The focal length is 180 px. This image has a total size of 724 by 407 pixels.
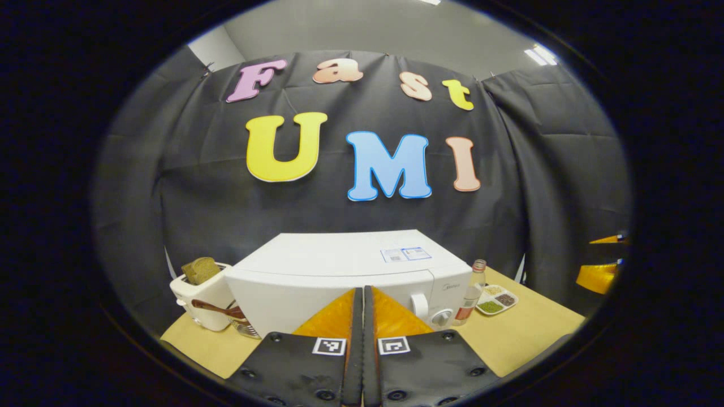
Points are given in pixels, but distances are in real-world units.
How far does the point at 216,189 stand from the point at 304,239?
0.506 meters

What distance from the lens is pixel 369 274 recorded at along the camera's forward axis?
26.3cm

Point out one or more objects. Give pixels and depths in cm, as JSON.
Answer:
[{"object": "microwave", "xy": [339, 275], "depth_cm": 26.2}]

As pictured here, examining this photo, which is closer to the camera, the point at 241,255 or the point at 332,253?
the point at 332,253

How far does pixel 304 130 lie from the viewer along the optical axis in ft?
2.180

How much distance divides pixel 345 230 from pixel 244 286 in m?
0.493

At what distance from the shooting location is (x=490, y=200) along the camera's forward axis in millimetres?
775

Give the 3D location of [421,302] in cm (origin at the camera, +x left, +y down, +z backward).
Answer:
(-9.1, 16.7, -23.1)

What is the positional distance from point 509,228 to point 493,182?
32.3 cm

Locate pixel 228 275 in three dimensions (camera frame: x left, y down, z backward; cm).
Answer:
(23.0, 13.4, -22.4)

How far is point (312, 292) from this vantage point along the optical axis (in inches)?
9.01

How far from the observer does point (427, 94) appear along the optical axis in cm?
79.8

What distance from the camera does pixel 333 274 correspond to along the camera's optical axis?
0.262 meters

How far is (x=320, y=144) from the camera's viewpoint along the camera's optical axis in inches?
26.90

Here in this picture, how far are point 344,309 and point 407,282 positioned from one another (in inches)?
6.48

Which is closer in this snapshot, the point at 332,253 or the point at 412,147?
the point at 332,253

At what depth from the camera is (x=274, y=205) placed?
0.645 meters

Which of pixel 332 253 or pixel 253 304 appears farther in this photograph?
pixel 332 253
